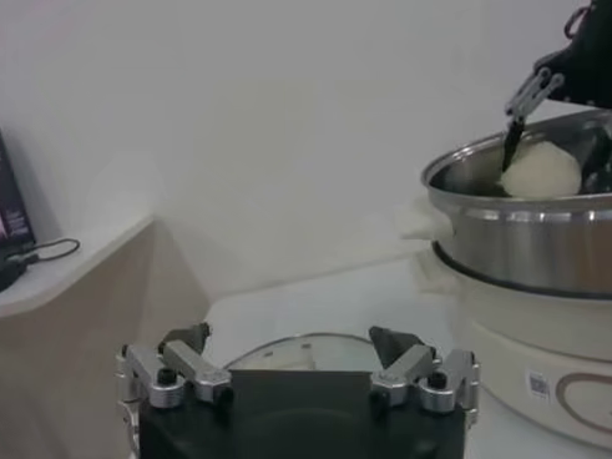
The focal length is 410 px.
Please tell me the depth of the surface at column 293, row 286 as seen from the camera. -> 77.2 centimeters
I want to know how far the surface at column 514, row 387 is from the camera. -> 37.9 centimeters
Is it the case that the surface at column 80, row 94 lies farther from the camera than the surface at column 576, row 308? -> yes
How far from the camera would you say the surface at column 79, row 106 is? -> 74.4 centimeters
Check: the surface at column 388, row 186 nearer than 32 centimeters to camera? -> no
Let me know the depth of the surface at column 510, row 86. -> 68.8 centimeters
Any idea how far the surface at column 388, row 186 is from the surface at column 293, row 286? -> 25.2 centimeters
